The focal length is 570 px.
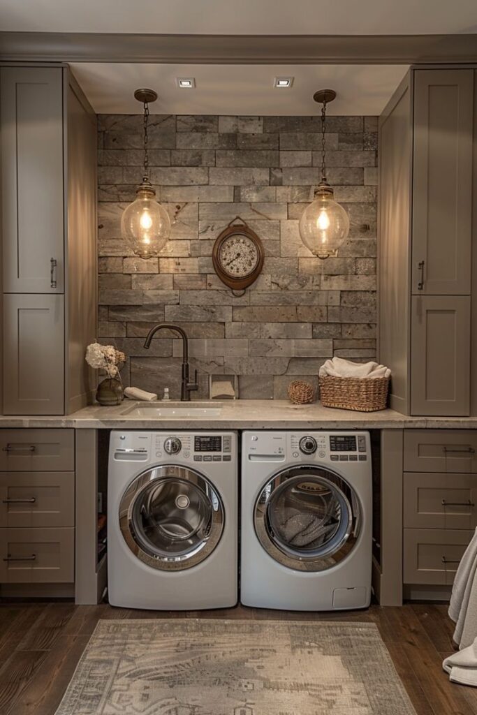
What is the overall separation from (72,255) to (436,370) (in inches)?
75.5

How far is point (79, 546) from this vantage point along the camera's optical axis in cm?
276

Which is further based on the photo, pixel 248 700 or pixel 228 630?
pixel 228 630

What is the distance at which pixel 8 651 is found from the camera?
2.34m

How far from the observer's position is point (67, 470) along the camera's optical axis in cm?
276

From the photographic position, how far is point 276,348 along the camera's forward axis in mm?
3490

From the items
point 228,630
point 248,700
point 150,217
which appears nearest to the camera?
point 248,700

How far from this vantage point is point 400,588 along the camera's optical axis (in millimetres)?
2777

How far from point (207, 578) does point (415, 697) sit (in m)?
1.03

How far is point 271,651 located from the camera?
7.68 feet

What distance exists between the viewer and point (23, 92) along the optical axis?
2809mm

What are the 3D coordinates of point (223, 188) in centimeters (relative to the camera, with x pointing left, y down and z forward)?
(9, -102, 346)

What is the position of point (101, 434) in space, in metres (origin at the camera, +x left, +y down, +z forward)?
(0.76, 0.43, 3.20)

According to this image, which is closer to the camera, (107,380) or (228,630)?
(228,630)

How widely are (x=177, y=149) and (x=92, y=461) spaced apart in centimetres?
191

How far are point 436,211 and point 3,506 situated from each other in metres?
2.55

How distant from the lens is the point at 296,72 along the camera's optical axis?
2.87 m

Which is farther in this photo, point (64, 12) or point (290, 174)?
point (290, 174)

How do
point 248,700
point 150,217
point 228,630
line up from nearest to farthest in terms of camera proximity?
point 248,700 < point 228,630 < point 150,217

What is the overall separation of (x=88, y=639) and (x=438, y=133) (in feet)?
9.32

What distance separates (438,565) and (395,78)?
8.00 feet

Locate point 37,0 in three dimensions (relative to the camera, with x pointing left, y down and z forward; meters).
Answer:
(0.86, -1.53, 2.46)

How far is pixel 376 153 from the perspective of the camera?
11.3ft
